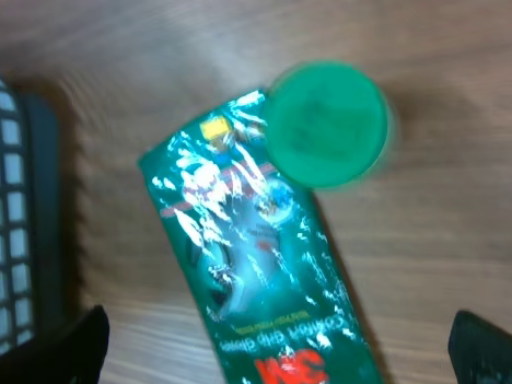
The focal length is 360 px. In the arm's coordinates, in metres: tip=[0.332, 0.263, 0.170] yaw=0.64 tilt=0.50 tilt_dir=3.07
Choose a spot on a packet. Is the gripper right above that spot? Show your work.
Packet: pixel (240, 217)
Where the gripper would land: (373, 219)
Offset right in the image ≈ -0.100 m
Offset up in the image ≈ -0.003 m
Image right, in the arm's axes = (cos(yaw), sin(yaw)) = (cos(0.64), sin(0.64)) = (0.802, 0.597)
Image up, in the arm's axes = (-sin(yaw), cos(yaw)) = (-0.597, 0.802)
Move = offset right × image right + offset up × image up = -0.100 × (0.802, 0.597) + (-0.003) × (-0.597, 0.802) = (-0.078, -0.062) m
Target = tip + move = (0.332, 0.263) + (-0.078, -0.062) = (0.254, 0.201) m
Distance to move = √((-0.078)² + (-0.062)²) = 0.100 m
Lined up (within 0.02 m)? 0.100 ≥ 0.02, so no
